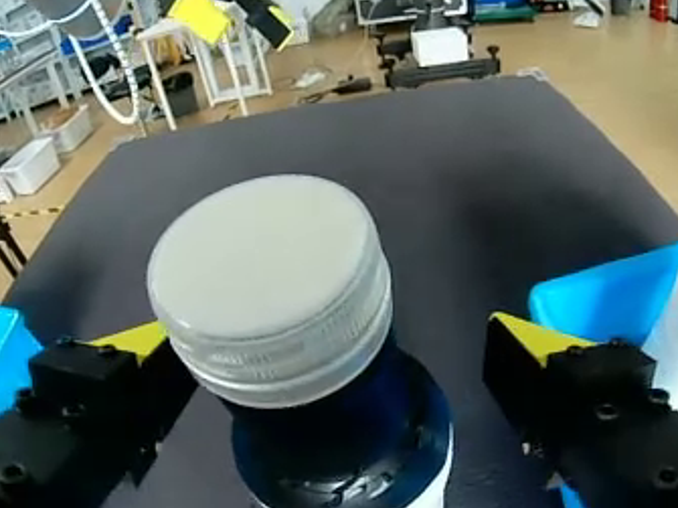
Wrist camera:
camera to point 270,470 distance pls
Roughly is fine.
Depth: 10 cm.
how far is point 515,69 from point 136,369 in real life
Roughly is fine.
They're about 276 cm apart.
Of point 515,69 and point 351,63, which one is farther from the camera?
Point 351,63, it's more distant.
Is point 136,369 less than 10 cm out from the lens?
yes
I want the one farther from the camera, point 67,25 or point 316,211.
Point 67,25.
